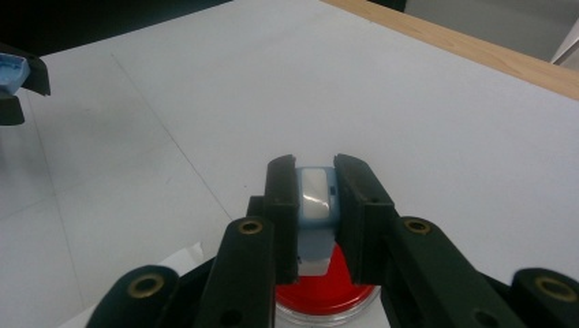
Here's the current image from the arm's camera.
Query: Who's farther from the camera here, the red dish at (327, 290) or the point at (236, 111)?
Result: the point at (236, 111)
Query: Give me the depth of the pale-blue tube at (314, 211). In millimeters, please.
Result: 88 mm
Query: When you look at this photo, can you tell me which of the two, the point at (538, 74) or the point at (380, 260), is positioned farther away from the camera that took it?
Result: the point at (538, 74)
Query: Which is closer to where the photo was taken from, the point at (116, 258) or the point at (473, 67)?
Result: the point at (116, 258)
